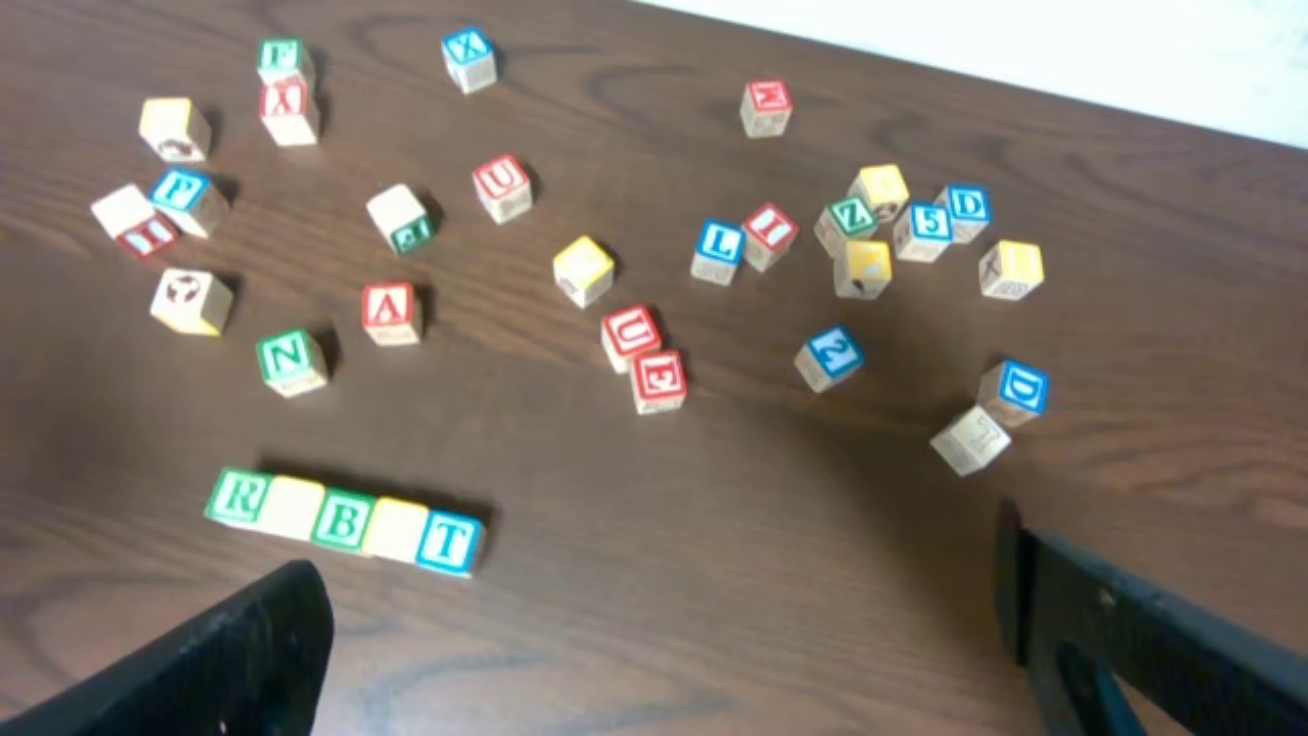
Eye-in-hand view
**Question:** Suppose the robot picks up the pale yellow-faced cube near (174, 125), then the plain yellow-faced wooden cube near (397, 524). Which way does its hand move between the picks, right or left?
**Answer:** Right

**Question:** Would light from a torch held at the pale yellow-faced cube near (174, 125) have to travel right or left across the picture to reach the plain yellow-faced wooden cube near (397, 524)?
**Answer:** Right

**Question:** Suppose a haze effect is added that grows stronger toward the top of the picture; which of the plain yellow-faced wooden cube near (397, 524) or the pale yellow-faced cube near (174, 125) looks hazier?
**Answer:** The pale yellow-faced cube

